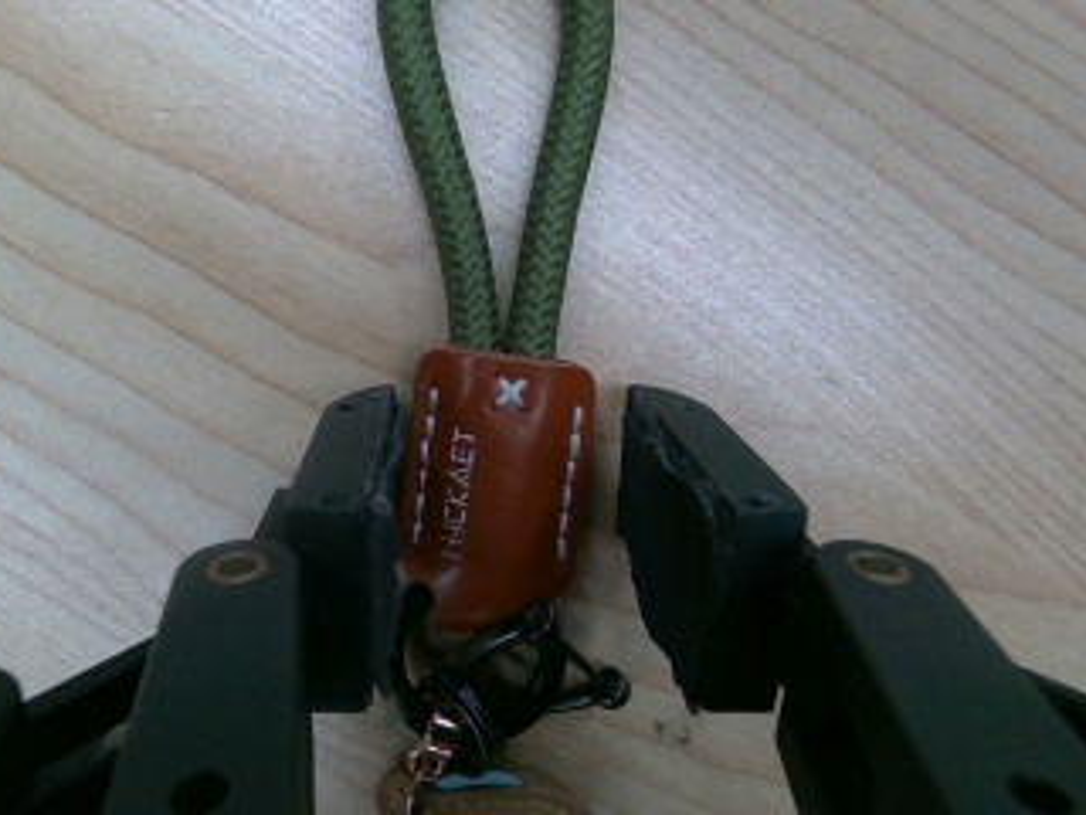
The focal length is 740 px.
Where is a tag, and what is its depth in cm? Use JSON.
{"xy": [500, 409], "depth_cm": 8.2}
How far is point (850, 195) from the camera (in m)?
0.106
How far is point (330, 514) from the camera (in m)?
0.069
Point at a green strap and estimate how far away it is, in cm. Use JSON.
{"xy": [466, 246], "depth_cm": 9.9}
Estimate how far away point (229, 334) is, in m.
0.108
